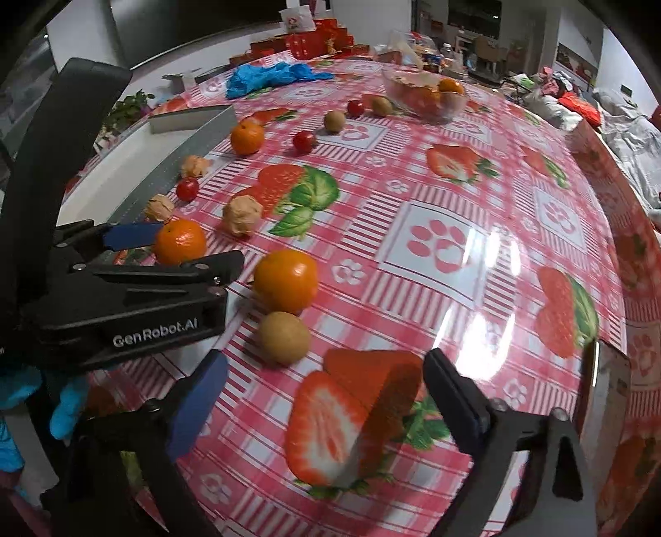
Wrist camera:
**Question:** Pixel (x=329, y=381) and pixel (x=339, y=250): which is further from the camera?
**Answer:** Between pixel (x=329, y=381) and pixel (x=339, y=250), the greater distance from the camera belongs to pixel (x=339, y=250).

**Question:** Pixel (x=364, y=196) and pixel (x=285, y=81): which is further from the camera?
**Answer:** Between pixel (x=364, y=196) and pixel (x=285, y=81), the greater distance from the camera belongs to pixel (x=285, y=81).

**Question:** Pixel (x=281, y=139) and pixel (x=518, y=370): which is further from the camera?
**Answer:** Between pixel (x=281, y=139) and pixel (x=518, y=370), the greater distance from the camera belongs to pixel (x=281, y=139).

